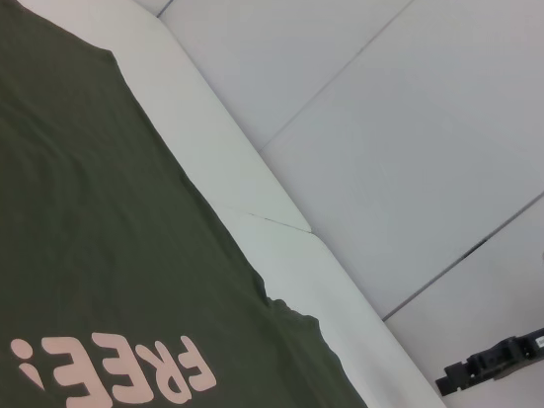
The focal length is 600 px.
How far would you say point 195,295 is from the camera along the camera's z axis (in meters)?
0.525

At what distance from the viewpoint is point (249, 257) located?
68.9 centimetres

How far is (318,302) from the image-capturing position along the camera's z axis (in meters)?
0.756

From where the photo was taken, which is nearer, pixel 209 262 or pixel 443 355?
pixel 209 262

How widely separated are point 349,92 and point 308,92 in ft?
0.247

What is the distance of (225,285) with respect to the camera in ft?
1.914

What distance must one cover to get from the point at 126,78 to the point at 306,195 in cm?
36.4

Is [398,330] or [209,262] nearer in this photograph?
[209,262]

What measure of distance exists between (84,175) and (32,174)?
0.065 metres

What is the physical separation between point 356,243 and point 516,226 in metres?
0.237

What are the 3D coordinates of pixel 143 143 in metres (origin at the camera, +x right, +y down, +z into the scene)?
(-0.146, -0.069, 0.686)

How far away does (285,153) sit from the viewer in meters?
1.055

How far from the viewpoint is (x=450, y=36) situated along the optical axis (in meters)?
0.944

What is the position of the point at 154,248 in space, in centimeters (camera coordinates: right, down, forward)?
(-10.3, 3.9, 52.8)

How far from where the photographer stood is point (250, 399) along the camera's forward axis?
474 millimetres

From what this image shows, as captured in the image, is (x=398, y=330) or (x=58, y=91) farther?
(x=398, y=330)

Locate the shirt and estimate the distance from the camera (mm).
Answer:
(75, 221), 464 mm

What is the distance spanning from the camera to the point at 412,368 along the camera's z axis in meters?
0.862
